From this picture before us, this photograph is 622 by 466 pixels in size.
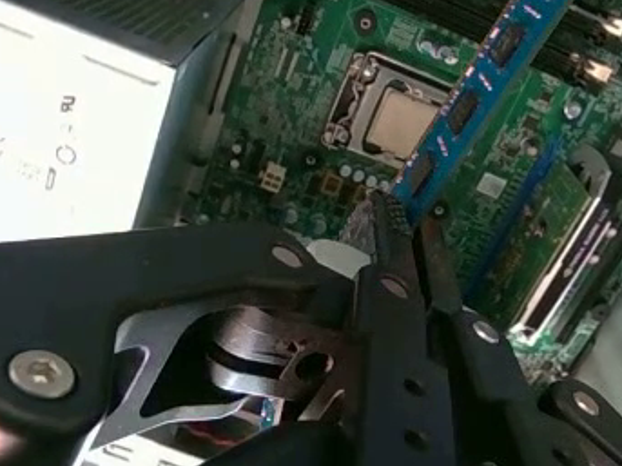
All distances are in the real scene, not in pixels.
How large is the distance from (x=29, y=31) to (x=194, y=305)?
0.157 meters

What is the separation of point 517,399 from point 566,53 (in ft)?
0.918

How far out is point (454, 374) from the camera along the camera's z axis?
114mm

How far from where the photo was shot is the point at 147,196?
0.259 meters

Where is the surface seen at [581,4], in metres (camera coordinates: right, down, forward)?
(0.125, -0.105, 0.334)

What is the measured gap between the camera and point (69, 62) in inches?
8.93

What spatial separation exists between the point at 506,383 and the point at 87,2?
200mm

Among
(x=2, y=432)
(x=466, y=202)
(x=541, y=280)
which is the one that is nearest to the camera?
(x=2, y=432)

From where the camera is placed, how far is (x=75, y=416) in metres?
0.073

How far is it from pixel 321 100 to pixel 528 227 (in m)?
0.122

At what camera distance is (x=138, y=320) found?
0.093 meters

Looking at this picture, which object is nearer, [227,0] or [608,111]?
[227,0]

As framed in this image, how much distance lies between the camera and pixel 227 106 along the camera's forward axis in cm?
37.6

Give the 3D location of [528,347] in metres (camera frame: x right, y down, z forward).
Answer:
(0.131, 0.069, 0.424)

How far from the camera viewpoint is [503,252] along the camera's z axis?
37.6cm

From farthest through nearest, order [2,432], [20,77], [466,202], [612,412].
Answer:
[466,202] > [20,77] > [612,412] > [2,432]

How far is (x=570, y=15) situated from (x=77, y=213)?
23.6 cm

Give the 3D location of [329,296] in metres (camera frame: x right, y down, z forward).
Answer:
(0.003, 0.011, 0.121)

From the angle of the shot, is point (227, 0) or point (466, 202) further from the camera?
point (466, 202)

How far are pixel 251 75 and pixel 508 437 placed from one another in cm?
29.8

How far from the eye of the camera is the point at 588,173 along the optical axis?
0.323m

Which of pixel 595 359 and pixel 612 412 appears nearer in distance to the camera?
pixel 612 412

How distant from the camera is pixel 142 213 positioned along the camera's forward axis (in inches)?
10.36
